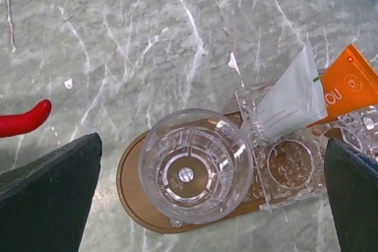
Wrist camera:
Tell the distance of the fingers tips to the tray at pixel (132, 187).
1: 5.3cm
2: 2.6cm
3: 11.0cm
4: 22.7cm
4
The toothpaste at pixel (352, 87), left of the hand or right of it?
1: left
2: right
2
The toothpaste at pixel (352, 87): still ahead of the fingertips after they advance 30cm in the direction they face?
1: No
2: Yes
1
